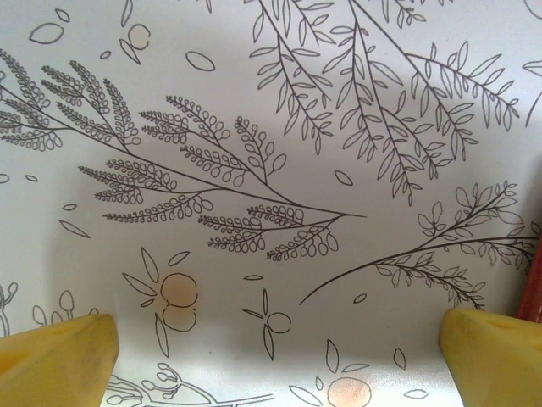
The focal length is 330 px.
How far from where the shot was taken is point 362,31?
0.082 m

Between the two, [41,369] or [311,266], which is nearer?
[41,369]

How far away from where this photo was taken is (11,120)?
0.087 m

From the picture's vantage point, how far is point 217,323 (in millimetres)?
94

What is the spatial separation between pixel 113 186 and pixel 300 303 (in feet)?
0.198

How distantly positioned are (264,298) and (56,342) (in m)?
0.050

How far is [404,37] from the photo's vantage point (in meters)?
0.082

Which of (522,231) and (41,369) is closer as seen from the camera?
(41,369)

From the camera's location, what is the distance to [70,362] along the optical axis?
0.260 feet

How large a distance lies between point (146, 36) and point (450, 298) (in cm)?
10.7

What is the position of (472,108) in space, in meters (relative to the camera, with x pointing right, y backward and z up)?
(0.051, -0.084, 0.025)

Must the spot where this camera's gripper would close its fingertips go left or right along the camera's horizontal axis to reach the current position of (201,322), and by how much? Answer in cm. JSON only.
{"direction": "left", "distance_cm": 2.2}

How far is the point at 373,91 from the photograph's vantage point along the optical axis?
3.31 inches

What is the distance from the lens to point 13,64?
0.085m

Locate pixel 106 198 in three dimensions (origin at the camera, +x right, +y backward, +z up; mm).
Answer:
(-46, -89, 1)

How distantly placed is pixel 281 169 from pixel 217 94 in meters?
0.025

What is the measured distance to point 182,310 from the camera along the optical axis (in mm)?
93

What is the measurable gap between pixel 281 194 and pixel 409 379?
66 mm

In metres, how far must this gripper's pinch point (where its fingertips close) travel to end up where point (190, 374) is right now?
0.031

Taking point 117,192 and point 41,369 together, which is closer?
point 41,369

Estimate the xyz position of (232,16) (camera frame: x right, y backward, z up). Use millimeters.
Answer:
(-10, -82, 47)

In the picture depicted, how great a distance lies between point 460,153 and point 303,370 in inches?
2.91

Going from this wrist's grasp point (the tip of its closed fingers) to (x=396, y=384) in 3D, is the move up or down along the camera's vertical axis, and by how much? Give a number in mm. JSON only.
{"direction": "down", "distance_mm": 18}

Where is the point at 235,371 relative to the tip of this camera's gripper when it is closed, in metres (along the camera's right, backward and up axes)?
(-0.013, -0.002, -0.015)

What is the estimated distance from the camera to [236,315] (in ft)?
0.306
